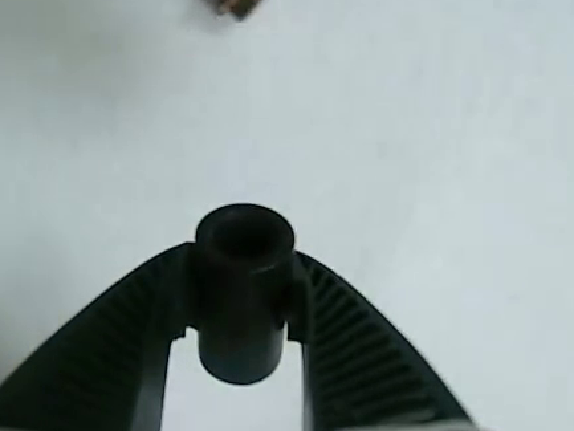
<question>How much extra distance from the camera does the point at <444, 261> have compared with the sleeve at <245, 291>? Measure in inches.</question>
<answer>3.8</answer>
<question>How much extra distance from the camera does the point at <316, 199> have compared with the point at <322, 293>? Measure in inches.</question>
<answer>3.4</answer>
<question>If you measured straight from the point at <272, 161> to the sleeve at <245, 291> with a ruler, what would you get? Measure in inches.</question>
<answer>3.4</answer>
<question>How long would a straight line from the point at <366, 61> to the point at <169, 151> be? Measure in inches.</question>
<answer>2.8</answer>
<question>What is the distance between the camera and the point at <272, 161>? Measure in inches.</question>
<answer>7.9</answer>
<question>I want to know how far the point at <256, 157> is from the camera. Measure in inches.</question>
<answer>7.9</answer>
